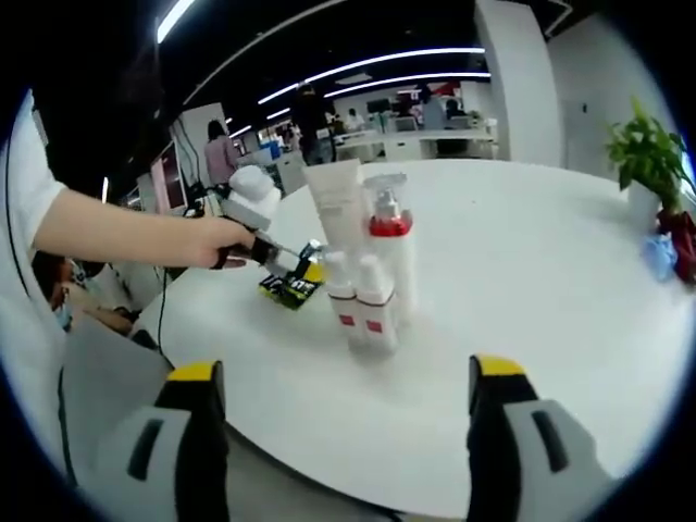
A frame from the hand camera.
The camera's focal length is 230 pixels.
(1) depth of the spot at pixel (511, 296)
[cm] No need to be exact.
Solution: Roughly 24 cm.
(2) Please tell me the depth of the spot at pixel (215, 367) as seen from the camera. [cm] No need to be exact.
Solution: It's roughly 9 cm from the lens.
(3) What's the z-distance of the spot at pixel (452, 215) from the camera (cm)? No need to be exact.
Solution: 46 cm or so.
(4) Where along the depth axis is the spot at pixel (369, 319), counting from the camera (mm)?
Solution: It's about 199 mm away.
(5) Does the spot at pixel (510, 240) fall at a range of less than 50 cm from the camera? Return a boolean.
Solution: true
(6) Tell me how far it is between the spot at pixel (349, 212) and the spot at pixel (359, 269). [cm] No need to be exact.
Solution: Close to 6 cm.
